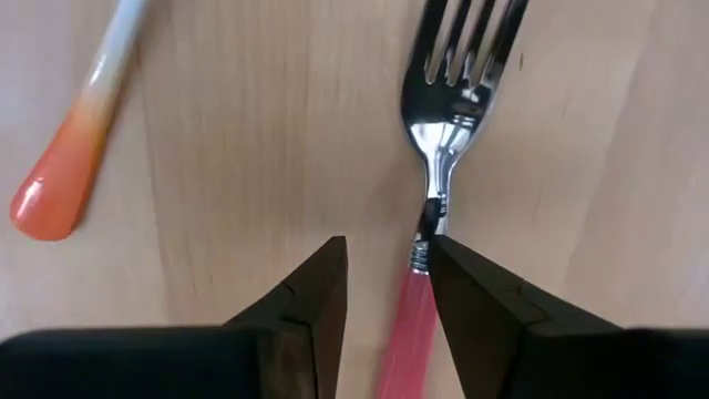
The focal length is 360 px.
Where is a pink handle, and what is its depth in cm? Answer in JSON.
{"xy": [402, 377], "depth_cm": 13.7}
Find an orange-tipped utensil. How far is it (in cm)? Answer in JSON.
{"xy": [50, 198], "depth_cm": 10.7}
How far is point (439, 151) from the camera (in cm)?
10.7
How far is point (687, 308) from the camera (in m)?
0.134
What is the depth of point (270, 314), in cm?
6.4
